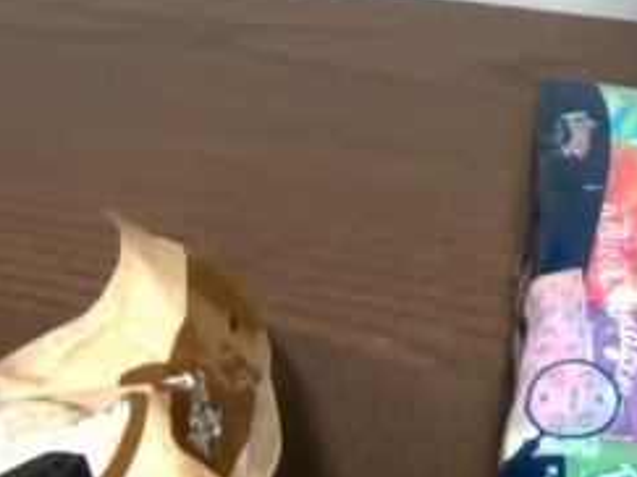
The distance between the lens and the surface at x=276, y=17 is 584 mm.
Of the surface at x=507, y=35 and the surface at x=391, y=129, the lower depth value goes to the surface at x=391, y=129.
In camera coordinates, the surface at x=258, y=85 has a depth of 511 mm.
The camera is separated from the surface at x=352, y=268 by 377 mm.
